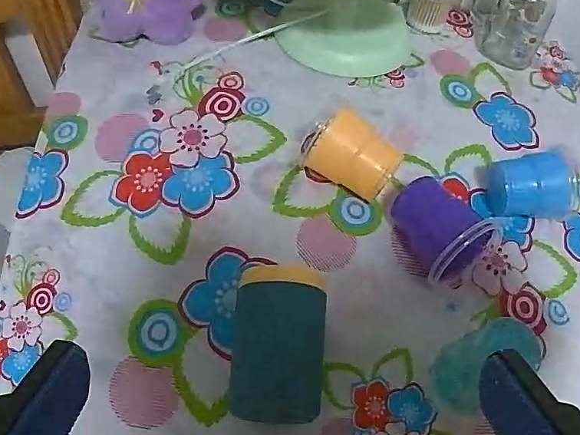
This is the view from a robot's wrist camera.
An instruction says 'move ___ from the orange cup at (353, 156) to reach the blue cup at (536, 184)' in the camera's view. Which word would make it wrong, left or right? Return JSON.
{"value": "left"}
Reading the image from right to left, which do you come to first, the blue cup at (536, 184) or the purple cup at (439, 228)? Return JSON.
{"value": "the blue cup"}
